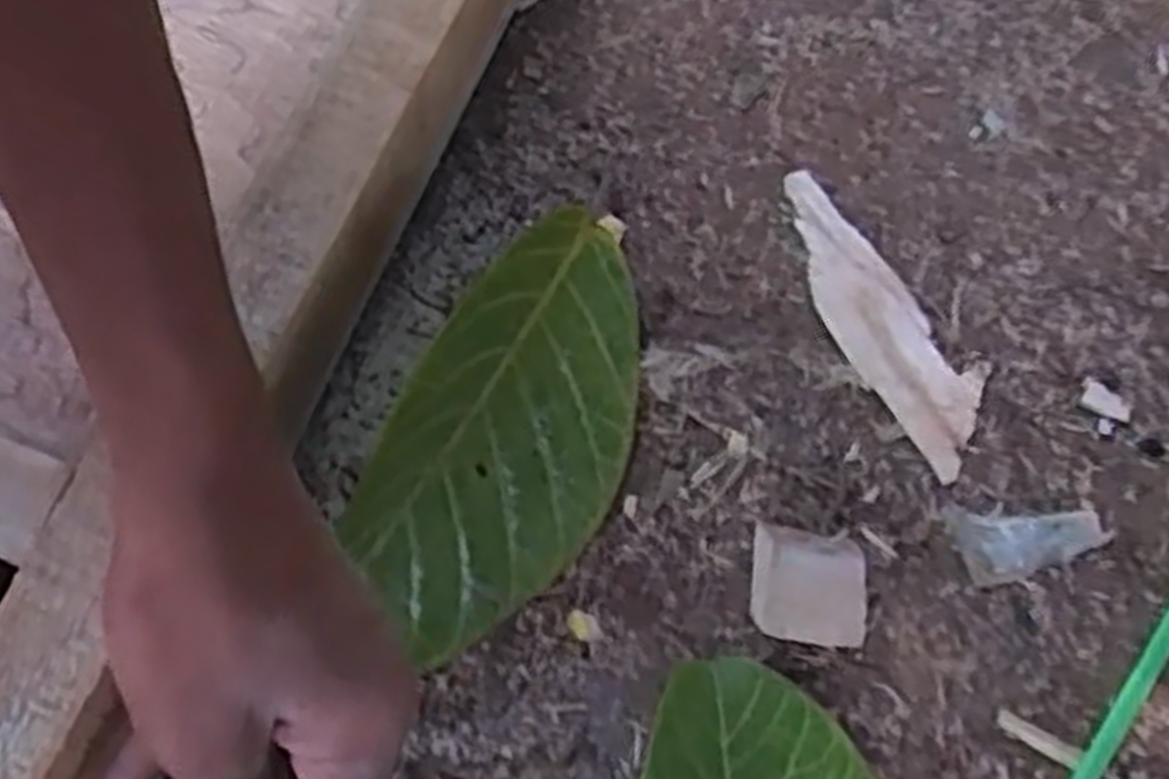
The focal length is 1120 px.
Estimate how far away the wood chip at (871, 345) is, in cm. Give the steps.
Endpoints: (782, 182), (975, 430)
Real span ≈ 12.5 cm
Span in the image = √((975 - 782)² + (430 - 182)²) = 314 px
Distance from the camera = focal length × real span / span in the image = 1120 × 12.5 / 314 = 44.6 cm
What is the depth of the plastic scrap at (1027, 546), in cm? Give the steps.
Endpoints: (946, 530), (1114, 537)
Real span ≈ 6.1 cm
Span in the image = √((1114 - 946)² + (537 - 530)²) = 168 px
Distance from the camera = focal length × real span / span in the image = 1120 × 6.1 / 168 = 40.7 cm
